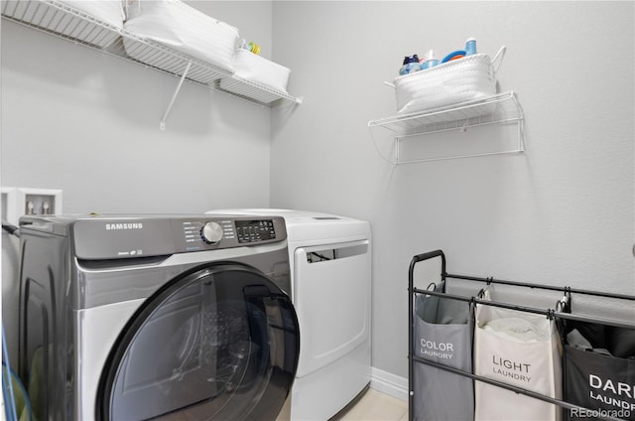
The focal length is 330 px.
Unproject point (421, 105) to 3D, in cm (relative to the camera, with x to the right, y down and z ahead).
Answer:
(42, -42, 133)

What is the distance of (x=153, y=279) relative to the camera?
2.69 ft

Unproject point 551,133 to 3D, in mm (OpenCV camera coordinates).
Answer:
(923, -304, 1293)

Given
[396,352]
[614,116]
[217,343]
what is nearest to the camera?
[217,343]

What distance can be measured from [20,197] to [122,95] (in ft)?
2.02

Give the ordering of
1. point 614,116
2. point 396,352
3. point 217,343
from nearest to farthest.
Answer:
point 217,343 → point 614,116 → point 396,352

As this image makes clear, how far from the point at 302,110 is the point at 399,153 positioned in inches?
29.5

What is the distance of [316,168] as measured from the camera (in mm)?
2029

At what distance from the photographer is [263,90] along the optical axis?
1.94 m

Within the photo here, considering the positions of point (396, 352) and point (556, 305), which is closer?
point (556, 305)

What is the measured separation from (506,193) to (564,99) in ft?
1.33

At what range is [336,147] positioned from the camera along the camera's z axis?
6.35ft

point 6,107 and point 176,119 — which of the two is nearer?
point 6,107

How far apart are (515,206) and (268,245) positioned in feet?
3.40

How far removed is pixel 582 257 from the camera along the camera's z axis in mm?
1230

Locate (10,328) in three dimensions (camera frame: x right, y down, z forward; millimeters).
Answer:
(-1121, 429, 1194)

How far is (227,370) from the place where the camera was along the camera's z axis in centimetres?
101

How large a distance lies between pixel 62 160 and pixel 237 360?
1.11m

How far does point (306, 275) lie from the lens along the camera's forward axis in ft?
4.15

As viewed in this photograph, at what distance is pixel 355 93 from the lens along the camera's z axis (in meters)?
1.86

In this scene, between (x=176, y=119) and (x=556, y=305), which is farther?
(x=176, y=119)

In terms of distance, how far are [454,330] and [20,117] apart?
5.97 feet

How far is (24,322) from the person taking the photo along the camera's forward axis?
40.6 inches
